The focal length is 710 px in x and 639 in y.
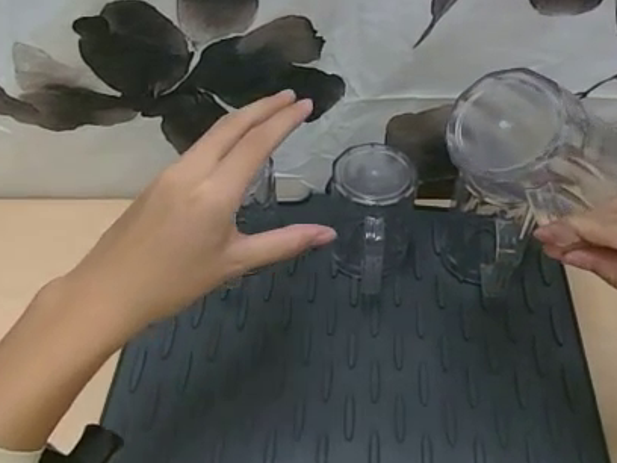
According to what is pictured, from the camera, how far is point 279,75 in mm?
624

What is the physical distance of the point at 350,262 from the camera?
2.291 ft

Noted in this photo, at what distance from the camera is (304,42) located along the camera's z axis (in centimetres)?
58.8

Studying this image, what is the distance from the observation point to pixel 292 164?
2.323 ft

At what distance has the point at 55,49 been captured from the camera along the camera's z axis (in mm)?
567

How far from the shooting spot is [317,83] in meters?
0.629

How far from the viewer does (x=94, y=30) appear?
0.550 metres

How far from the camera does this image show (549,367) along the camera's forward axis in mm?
632

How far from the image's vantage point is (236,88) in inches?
25.10
